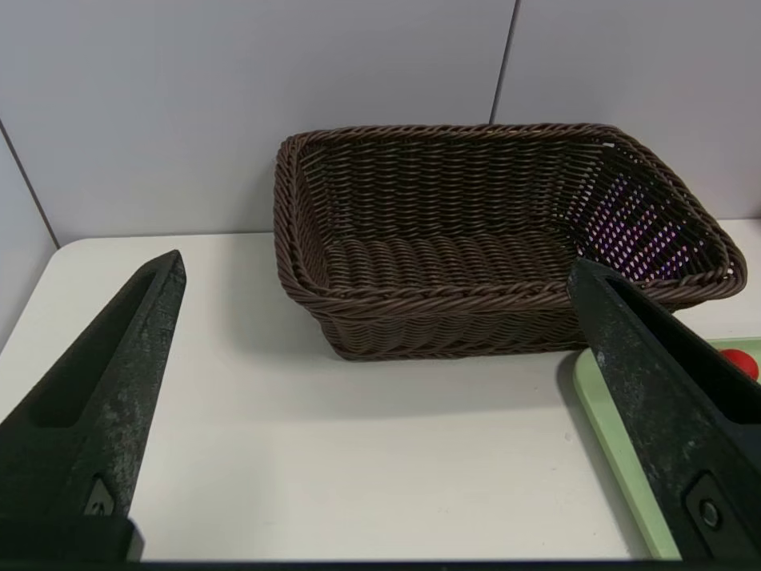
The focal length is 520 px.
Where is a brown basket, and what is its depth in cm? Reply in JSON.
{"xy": [440, 219], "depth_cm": 47.2}
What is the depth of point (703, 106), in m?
0.43
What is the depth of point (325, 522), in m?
0.30
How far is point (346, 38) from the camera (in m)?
0.38
